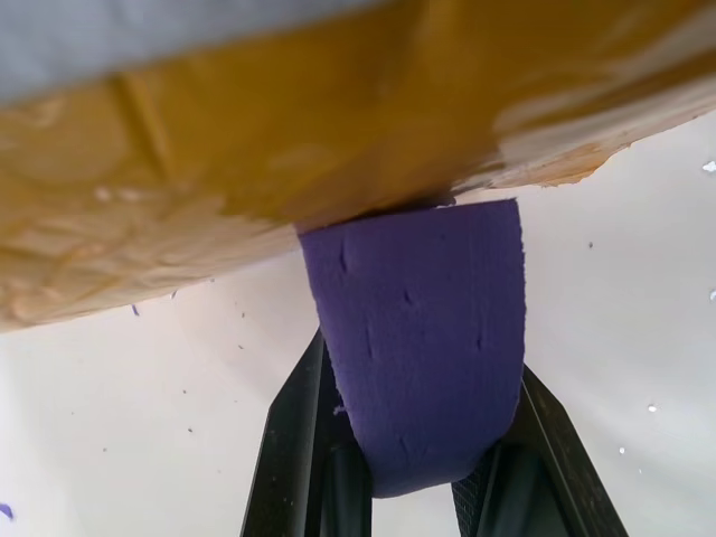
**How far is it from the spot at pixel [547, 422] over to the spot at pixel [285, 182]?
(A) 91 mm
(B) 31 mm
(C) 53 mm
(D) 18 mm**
C

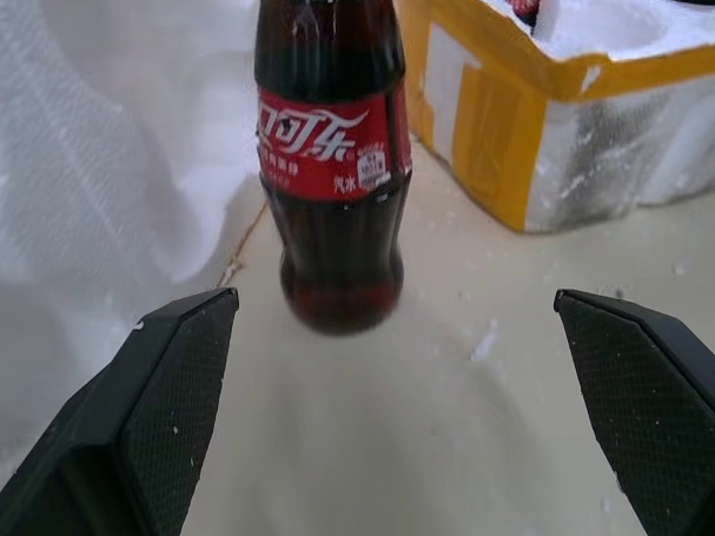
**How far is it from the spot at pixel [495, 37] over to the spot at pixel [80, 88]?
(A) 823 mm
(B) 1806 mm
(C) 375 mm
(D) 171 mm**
D

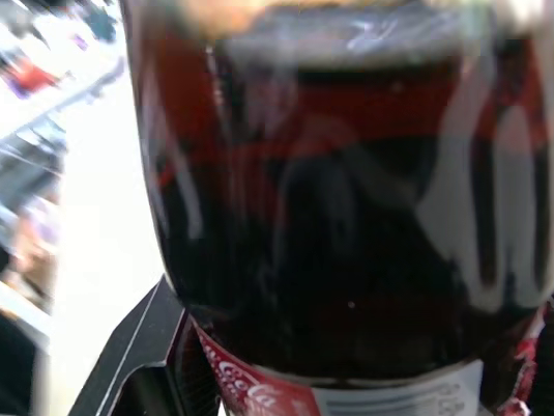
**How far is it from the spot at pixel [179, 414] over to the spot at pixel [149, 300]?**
19 mm

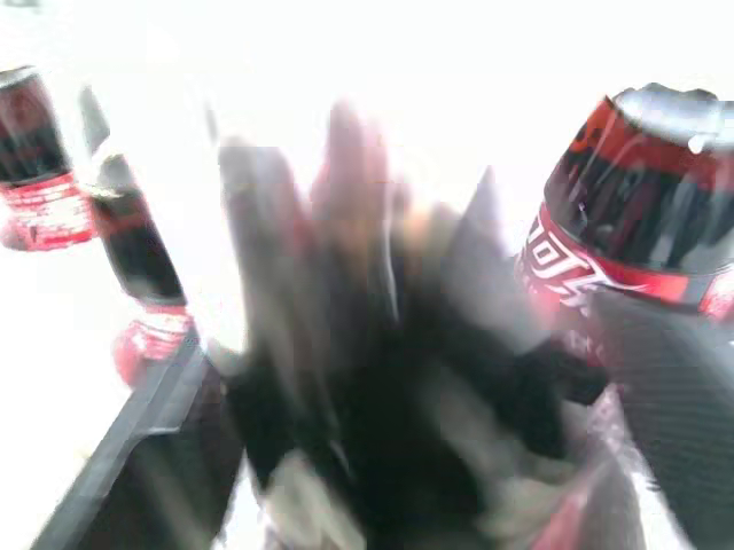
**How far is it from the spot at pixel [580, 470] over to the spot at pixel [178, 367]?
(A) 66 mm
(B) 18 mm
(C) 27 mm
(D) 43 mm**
A

